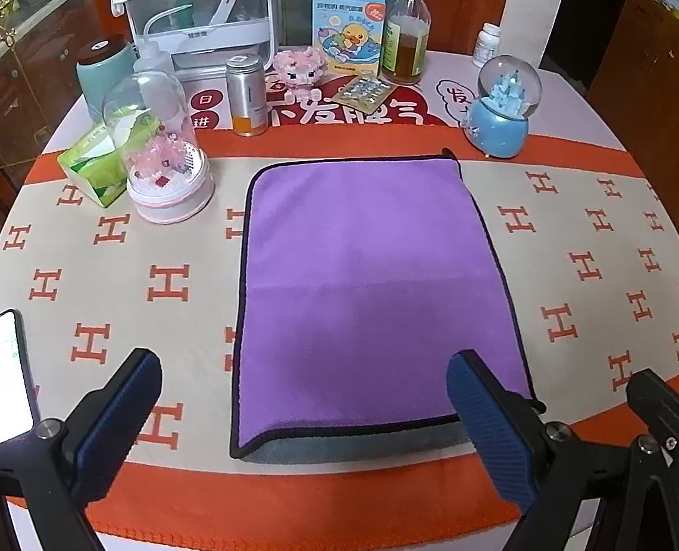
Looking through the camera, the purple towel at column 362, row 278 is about 382 mm away.
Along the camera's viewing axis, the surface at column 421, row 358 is 344 mm out.
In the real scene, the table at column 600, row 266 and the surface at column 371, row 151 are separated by 372 mm, point to point.
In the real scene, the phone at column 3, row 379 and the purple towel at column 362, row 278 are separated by 427 mm, point to point.
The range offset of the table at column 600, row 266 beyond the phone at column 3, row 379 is 156 mm.
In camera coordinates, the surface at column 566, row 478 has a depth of 59 mm.
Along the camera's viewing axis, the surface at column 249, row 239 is 394 mm out.
